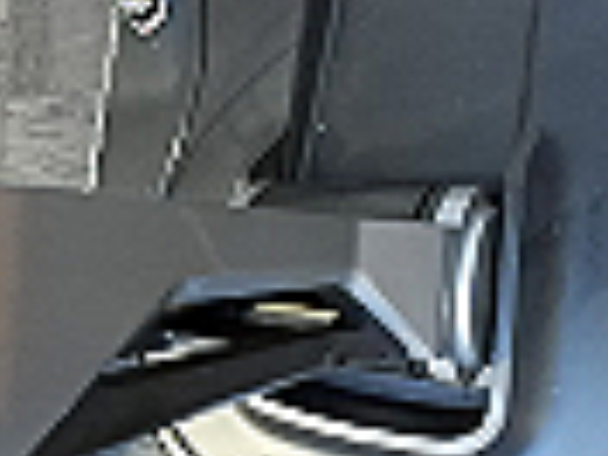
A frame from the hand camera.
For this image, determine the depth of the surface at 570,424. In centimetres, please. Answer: It's about 38.5 cm away.
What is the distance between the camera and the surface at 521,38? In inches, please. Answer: That's 18.9 in.
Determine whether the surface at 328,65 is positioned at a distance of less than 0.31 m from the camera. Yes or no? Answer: No
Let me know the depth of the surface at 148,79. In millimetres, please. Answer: Roughly 622 mm.
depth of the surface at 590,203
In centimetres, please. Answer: I'd say 40.0 cm.
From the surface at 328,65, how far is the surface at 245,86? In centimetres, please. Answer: My estimate is 7.9 cm.
